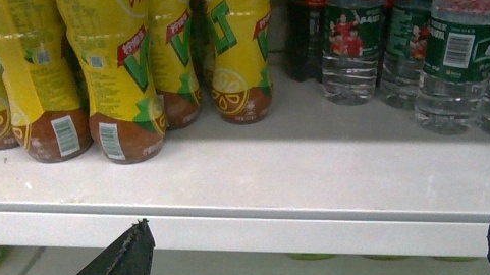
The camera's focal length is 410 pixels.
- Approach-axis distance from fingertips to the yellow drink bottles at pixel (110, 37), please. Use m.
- About 0.239 m.
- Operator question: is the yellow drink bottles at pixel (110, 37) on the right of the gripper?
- No.
